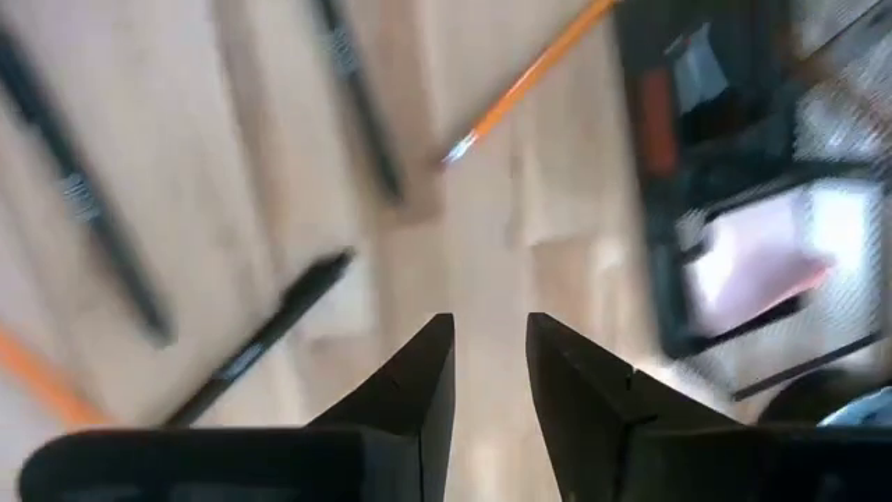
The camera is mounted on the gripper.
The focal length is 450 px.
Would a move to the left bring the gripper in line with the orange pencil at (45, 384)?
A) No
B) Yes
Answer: B
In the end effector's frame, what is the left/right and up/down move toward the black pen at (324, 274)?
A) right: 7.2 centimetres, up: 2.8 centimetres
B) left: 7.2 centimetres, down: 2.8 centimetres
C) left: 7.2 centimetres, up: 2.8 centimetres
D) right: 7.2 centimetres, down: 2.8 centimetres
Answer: B
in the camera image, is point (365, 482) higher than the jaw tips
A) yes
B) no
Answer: B
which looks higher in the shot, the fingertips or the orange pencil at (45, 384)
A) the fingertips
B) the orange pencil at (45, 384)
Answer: A
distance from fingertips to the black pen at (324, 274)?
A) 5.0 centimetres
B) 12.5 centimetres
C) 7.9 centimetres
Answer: B
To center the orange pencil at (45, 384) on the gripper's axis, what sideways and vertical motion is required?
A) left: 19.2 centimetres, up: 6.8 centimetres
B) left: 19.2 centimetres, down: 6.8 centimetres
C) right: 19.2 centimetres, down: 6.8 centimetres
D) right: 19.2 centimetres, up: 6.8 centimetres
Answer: B
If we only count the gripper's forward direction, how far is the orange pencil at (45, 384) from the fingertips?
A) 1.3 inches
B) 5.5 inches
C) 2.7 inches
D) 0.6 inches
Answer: C
